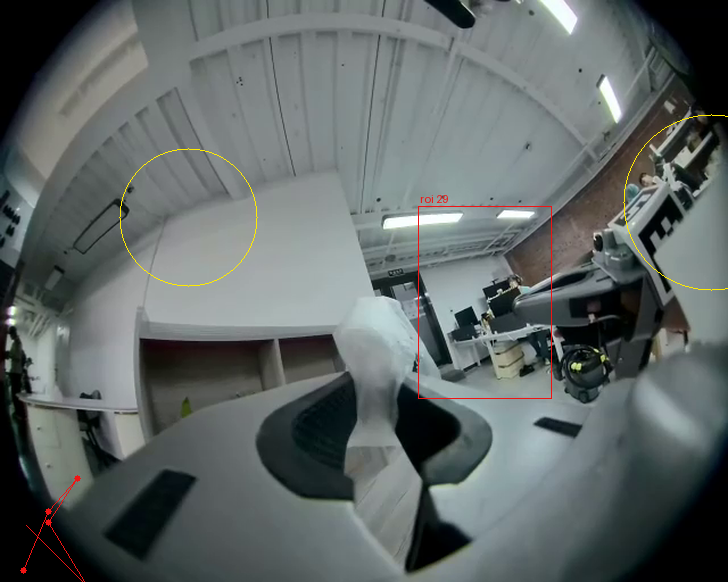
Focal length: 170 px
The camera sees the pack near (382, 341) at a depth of 0.09 m.
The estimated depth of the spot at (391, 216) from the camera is 1.87 m.
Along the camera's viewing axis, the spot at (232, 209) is 1.26 m out.
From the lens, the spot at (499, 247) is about 4.19 m away.
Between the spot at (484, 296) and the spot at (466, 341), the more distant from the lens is the spot at (484, 296).
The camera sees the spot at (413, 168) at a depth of 1.76 m.
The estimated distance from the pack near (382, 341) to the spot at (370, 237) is 2.74 m.
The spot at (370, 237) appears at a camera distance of 2.69 m.
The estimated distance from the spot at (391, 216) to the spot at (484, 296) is 3.62 m.
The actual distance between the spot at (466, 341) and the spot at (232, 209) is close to 3.93 m.
